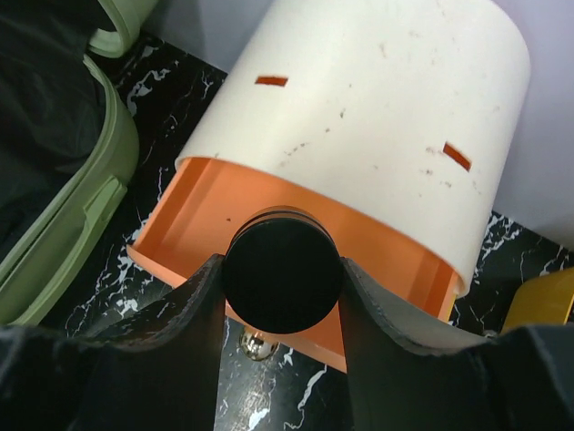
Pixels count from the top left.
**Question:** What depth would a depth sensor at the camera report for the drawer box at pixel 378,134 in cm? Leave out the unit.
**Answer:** 18.8

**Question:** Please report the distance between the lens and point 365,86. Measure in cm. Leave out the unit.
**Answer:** 19.5

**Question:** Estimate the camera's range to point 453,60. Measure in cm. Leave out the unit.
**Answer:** 20.6

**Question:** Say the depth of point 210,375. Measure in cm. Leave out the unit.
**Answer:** 9.5

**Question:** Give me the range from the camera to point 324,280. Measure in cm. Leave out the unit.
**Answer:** 13.3

